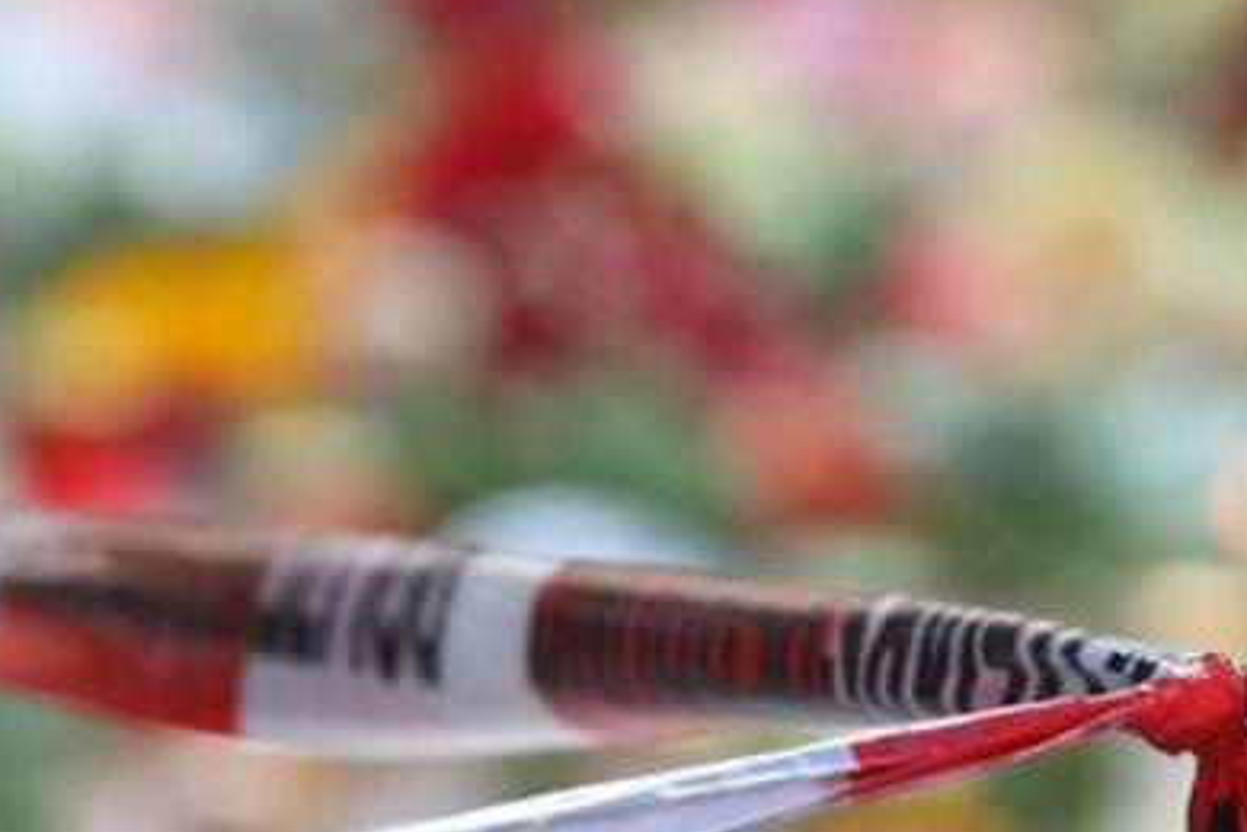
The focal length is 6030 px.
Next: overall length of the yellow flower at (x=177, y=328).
about 0.4 feet
